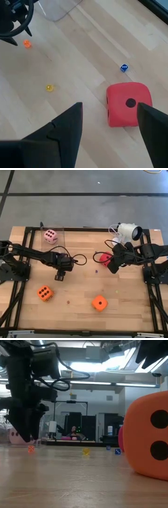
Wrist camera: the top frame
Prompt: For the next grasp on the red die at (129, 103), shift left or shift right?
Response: right

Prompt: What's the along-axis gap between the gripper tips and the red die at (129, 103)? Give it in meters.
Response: 0.147 meters

